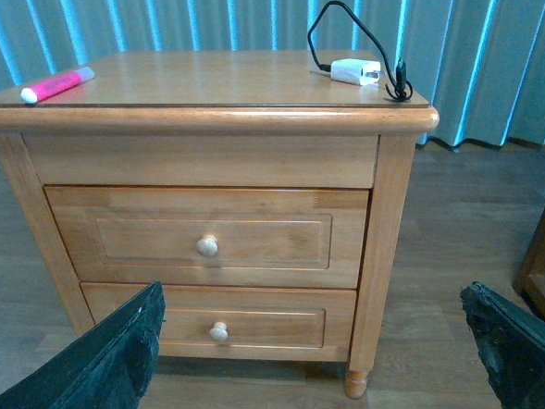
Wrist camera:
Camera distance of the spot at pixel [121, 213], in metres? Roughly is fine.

about 0.44m

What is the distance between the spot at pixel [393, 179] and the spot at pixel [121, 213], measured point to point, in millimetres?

about 313mm

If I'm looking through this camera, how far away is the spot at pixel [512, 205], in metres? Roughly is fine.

about 1.15m

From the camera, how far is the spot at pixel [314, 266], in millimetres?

about 461mm

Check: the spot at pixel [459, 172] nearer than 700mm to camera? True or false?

false

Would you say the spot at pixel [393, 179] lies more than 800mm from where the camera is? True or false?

false

